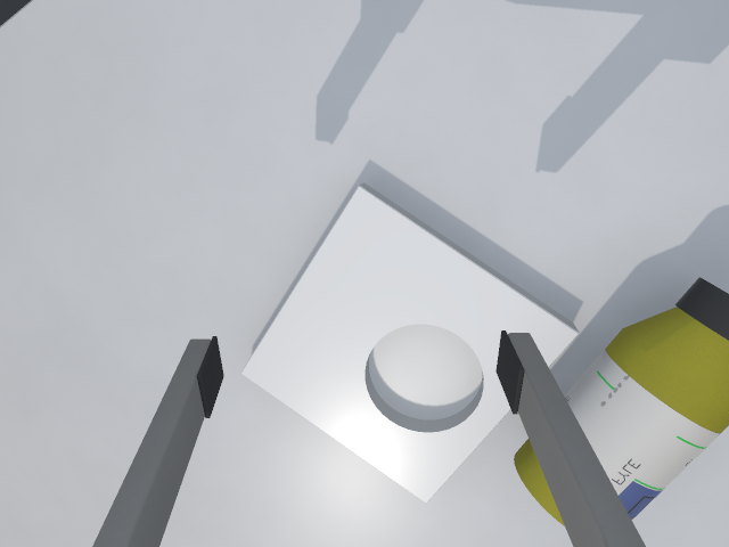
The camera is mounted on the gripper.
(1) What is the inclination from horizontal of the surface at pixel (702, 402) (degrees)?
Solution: approx. 1 deg
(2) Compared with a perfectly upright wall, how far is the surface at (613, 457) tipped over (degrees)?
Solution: approx. 70 deg
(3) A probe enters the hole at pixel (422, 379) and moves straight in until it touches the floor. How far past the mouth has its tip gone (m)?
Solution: approx. 0.01 m
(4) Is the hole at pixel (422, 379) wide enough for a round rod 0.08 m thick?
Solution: no
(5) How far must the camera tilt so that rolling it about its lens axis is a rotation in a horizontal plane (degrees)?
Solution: approx. 17 deg
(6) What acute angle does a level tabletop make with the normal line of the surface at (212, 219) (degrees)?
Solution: approx. 90 deg
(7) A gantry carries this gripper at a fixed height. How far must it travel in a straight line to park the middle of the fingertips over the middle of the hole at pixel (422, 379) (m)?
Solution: approx. 0.04 m
